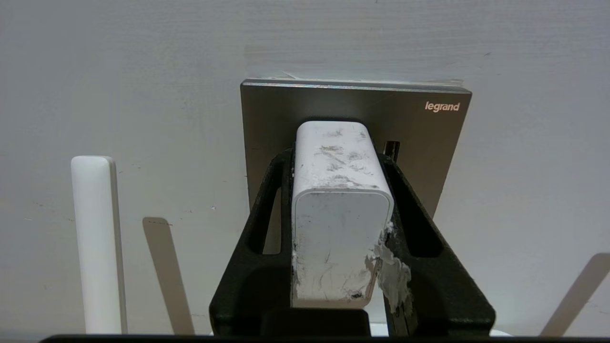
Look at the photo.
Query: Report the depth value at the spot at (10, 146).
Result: 13.4cm
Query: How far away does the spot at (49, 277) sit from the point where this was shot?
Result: 18.0cm
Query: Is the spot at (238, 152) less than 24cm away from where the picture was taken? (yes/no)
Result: yes
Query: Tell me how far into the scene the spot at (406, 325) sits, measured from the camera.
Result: 7.4cm
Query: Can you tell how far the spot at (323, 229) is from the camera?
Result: 9.1cm
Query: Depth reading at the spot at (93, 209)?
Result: 15.2cm
